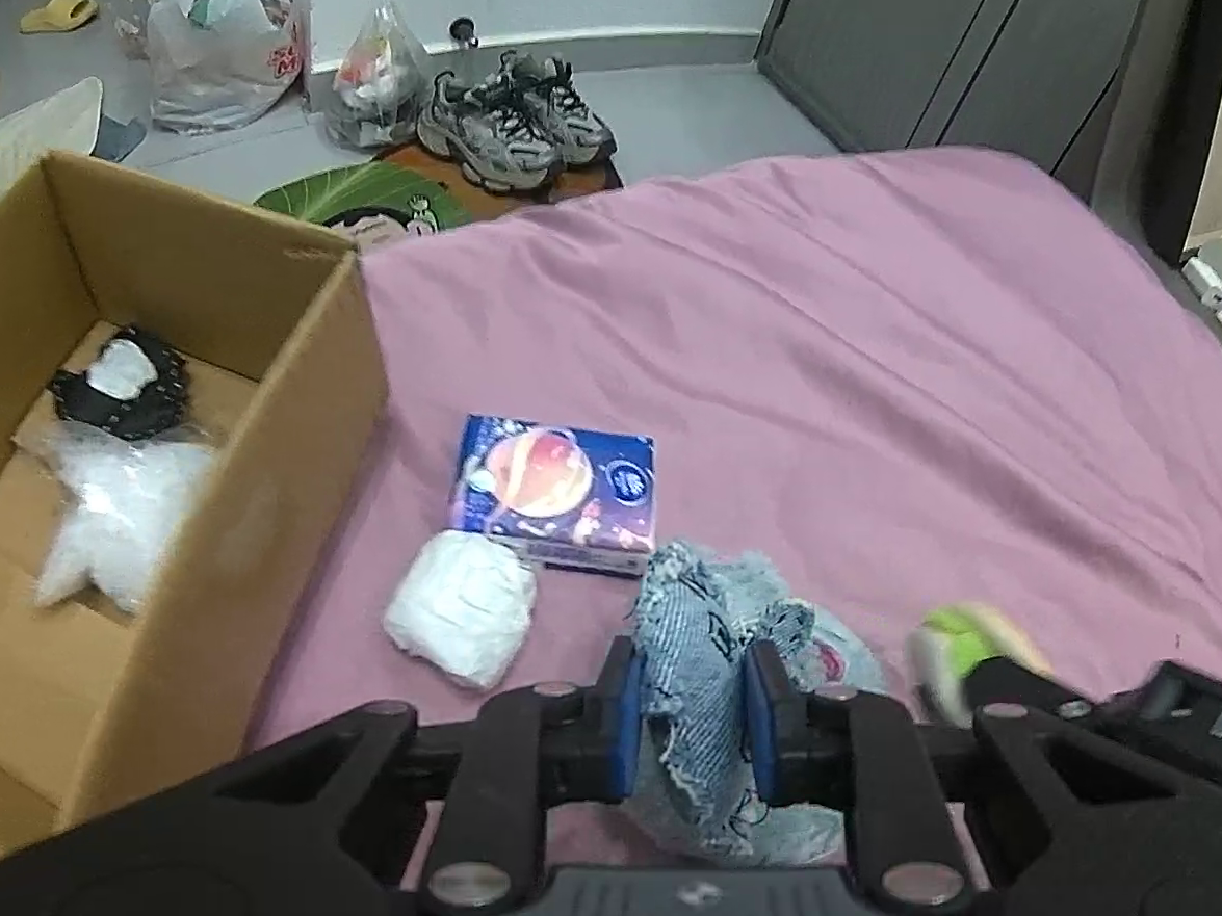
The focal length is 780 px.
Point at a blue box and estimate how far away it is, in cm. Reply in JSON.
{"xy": [563, 495], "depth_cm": 26.1}
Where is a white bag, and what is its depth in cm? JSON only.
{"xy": [223, 45], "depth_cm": 83.8}
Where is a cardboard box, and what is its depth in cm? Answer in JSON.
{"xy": [67, 739], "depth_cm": 18.0}
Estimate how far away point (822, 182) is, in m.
0.424
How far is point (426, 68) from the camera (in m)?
0.973
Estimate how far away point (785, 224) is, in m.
0.391
